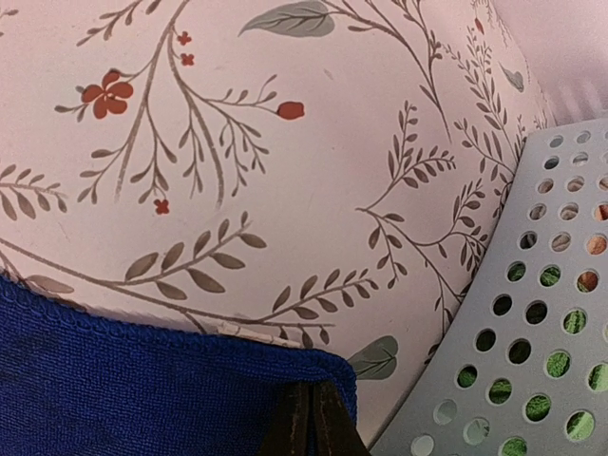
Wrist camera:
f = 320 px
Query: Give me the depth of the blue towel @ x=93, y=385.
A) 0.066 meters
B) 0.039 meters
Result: A
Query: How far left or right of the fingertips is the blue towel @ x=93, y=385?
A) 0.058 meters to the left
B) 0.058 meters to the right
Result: A
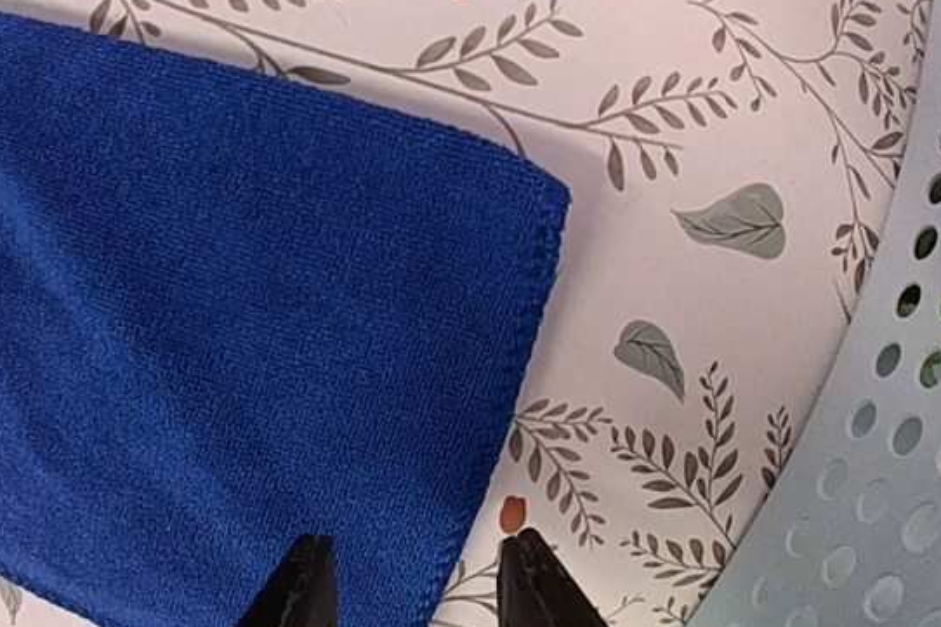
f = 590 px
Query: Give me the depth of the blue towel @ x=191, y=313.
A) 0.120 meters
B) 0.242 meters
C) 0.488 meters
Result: A
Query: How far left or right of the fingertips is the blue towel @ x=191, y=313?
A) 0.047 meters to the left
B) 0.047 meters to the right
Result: A
